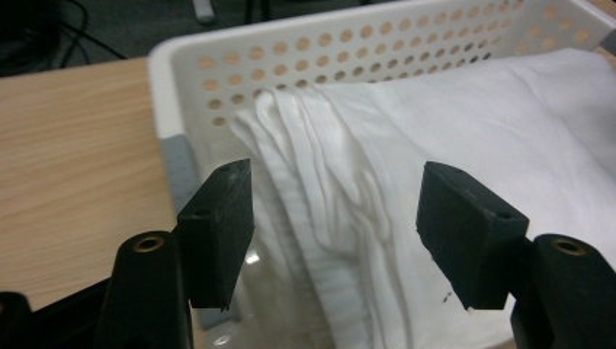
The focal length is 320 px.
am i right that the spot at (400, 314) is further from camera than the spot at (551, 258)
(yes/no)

Yes.

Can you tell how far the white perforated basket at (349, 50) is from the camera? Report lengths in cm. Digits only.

20.9

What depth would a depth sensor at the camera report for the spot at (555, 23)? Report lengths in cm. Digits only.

23.2

